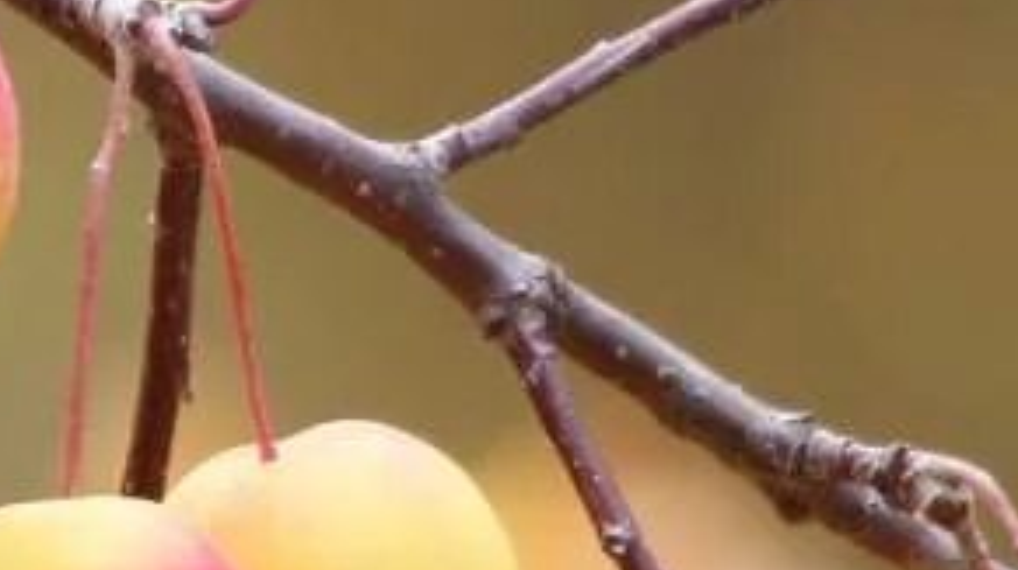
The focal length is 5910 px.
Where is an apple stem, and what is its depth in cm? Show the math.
Pixel: (92, 264)
Endpoints: (64, 494), (124, 43)
Span in pixels = √((124 - 64)² + (494 - 43)²) = 455 px
Actual span ≈ 3.0 cm
Depth = focal length × actual span / span in pixels = 5910 × 3.0 / 455 = 39.0 cm
